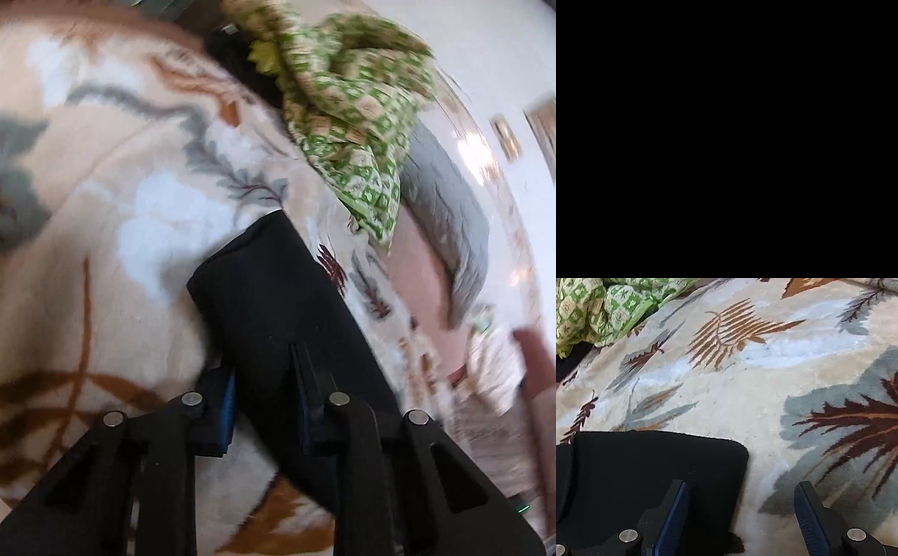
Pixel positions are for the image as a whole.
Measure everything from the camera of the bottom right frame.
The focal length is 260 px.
How far off is the leaf-print blanket near (878,350) from whoever took this picture? Round it. Answer in a sentence.
It's about 17 centimetres away.
How far off is the spot at pixel (594,470) from whoever took this picture? Round it. Answer in a sentence.
It's about 20 centimetres away.
How far off is the spot at pixel (788,332) from whoever took this picture? Round it. Answer in a sentence.
It's about 25 centimetres away.
